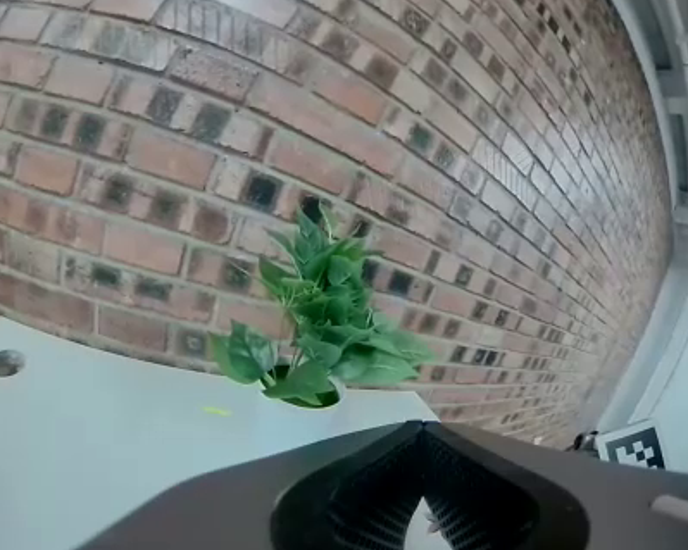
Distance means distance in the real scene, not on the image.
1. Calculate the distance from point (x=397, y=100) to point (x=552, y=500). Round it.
0.48 metres
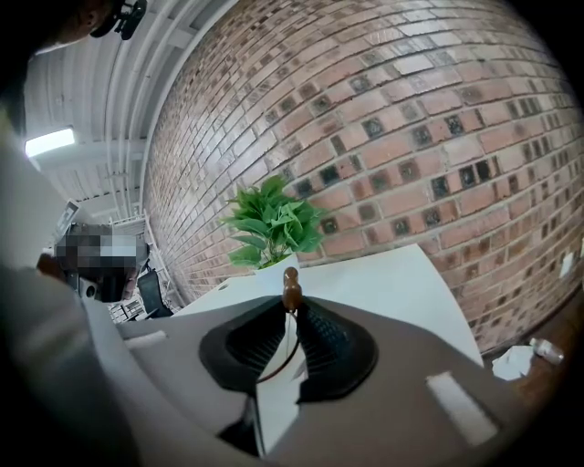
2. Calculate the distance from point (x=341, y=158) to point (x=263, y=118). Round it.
0.28 metres
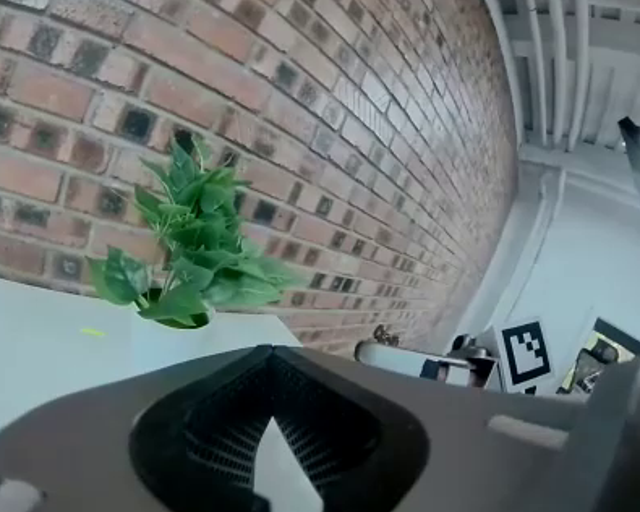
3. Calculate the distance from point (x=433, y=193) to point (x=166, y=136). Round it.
0.92 metres
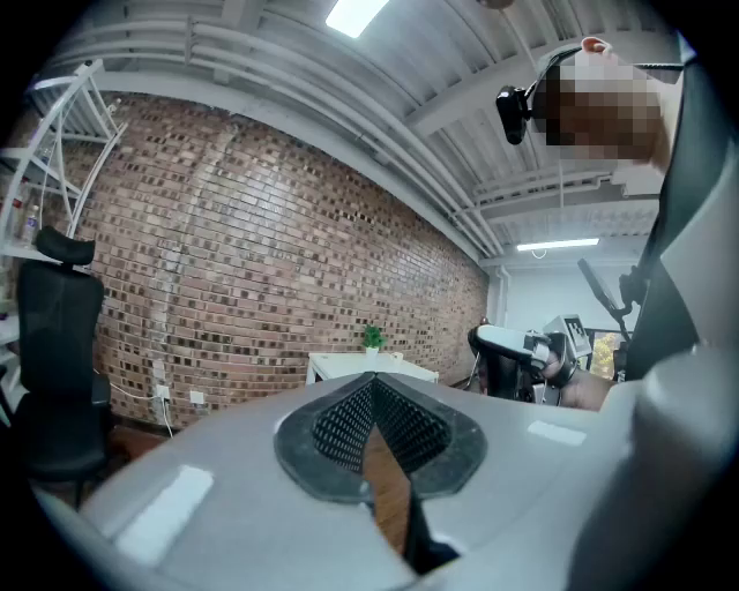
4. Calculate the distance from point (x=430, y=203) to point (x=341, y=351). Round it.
2.11 metres
